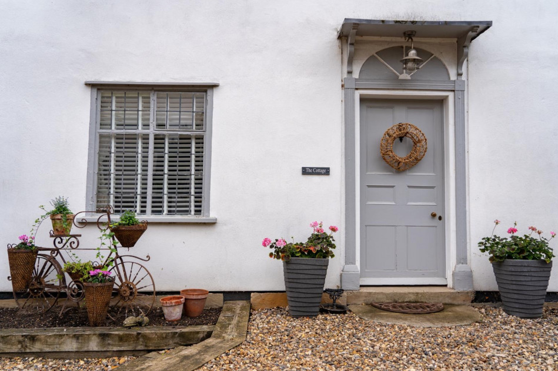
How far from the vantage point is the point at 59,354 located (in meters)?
3.71

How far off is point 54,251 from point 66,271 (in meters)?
0.25

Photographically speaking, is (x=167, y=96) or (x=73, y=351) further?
(x=167, y=96)

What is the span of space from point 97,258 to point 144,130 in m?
1.56

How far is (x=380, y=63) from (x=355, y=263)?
7.79ft

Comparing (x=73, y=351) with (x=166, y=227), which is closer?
(x=73, y=351)

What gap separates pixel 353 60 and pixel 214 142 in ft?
6.25

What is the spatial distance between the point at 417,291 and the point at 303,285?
1416mm

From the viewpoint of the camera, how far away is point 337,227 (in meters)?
4.57

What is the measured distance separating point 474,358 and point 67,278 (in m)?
4.22

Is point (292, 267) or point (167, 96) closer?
point (292, 267)

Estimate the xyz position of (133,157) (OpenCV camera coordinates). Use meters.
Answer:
(-1.73, -0.34, 4.89)

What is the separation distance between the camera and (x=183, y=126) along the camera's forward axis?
193 inches

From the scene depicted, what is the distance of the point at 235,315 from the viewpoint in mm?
4189

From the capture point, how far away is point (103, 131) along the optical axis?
485cm

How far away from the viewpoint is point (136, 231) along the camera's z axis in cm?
399

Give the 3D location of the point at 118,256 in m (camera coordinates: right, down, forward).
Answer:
(-1.60, 0.70, 4.10)

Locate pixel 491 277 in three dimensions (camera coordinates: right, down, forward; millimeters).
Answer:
(2470, 1064, 4767)

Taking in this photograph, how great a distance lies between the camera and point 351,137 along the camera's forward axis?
188 inches

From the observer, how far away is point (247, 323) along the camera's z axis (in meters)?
4.00

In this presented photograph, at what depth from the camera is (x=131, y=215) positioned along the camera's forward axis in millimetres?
4031
